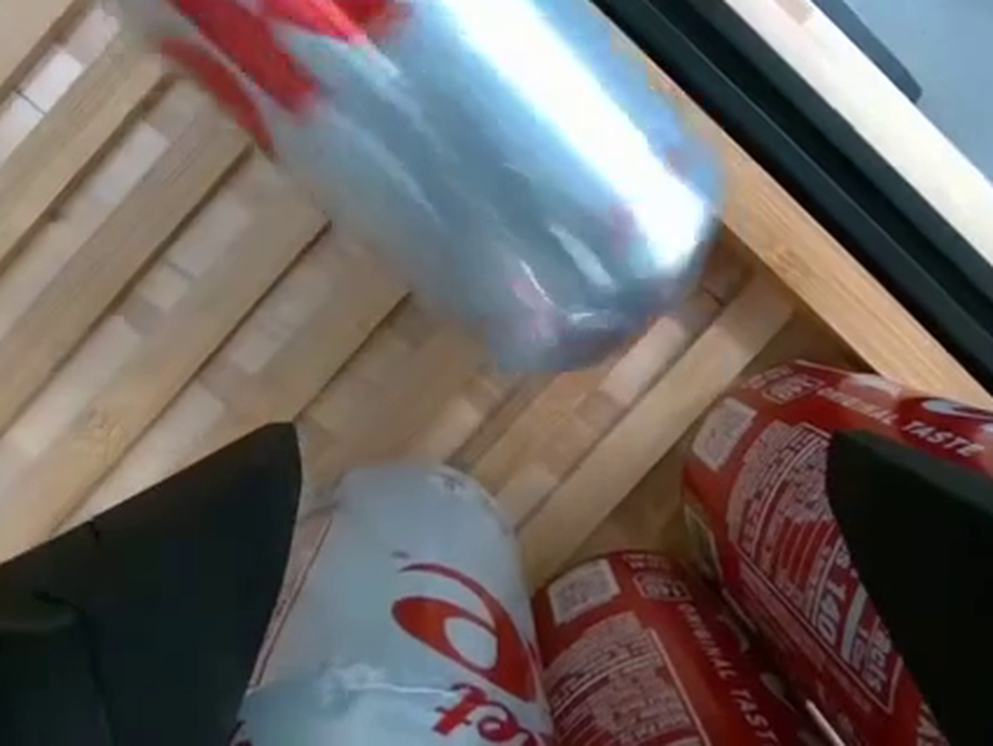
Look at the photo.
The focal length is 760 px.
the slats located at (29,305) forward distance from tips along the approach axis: 84 mm
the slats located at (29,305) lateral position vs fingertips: 133 mm left
